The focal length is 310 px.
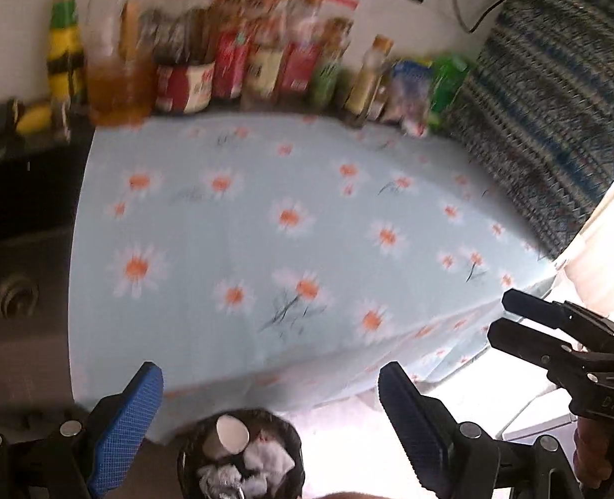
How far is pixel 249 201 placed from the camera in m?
0.37

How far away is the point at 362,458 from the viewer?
97.1cm

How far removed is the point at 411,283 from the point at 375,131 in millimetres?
375

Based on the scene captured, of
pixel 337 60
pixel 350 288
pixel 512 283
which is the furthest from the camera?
pixel 337 60

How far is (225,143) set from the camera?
43.8cm

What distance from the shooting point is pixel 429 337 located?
16.20 inches

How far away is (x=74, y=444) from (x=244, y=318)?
0.737ft

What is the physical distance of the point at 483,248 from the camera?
47.6cm

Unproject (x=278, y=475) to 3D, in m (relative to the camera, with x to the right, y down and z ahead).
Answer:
(-0.044, 0.440, 0.488)

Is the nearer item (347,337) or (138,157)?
(347,337)

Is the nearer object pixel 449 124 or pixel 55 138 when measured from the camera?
pixel 55 138

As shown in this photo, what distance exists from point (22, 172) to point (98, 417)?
0.53 meters

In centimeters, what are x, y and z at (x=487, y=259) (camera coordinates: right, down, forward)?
(30.8, 0.8, 46.1)

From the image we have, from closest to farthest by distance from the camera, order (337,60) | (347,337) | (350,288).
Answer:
1. (347,337)
2. (350,288)
3. (337,60)

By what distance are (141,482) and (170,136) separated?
1.02m

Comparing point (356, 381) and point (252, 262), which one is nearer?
point (252, 262)

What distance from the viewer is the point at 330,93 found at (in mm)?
578

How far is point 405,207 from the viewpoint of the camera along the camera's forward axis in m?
0.46

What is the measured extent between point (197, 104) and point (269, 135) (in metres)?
0.13

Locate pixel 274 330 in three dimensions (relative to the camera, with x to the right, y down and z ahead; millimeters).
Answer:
(-30, 75, 278)

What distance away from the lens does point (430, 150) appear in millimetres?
648

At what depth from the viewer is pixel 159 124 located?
434 millimetres

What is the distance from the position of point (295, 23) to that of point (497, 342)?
556 mm
